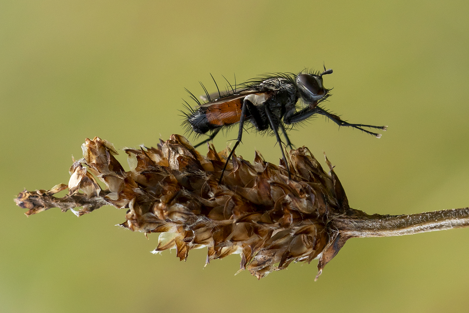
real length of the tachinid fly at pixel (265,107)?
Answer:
It comes to about 1.2 centimetres.
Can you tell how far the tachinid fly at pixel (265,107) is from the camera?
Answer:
Estimated at 3.2 centimetres.
